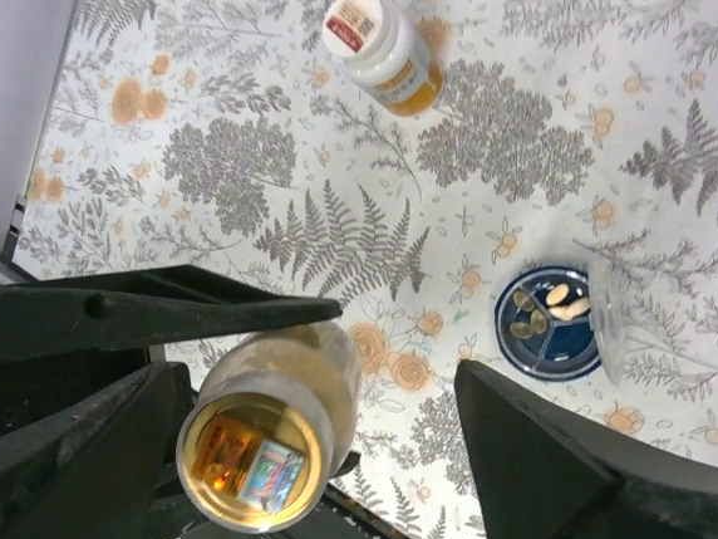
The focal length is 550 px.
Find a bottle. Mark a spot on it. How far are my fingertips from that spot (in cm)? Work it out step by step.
Where the fingertips would meet: at (313, 374), depth ≈ 14.9 cm
Bottle: at (372, 40), depth ≈ 30.9 cm
Forward = object depth − fingertip depth = 30.9 − 14.9 = 16.0 cm
Right of the fingertips ≈ 3.3 cm
Down from the fingertips ≈ -17.1 cm
Total distance = √(forward² + right² + down²) = √(16.0² + 3.3² + (-17.1)²) = 23.6 cm
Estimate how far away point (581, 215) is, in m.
0.353
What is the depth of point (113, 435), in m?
0.107
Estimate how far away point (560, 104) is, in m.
0.359
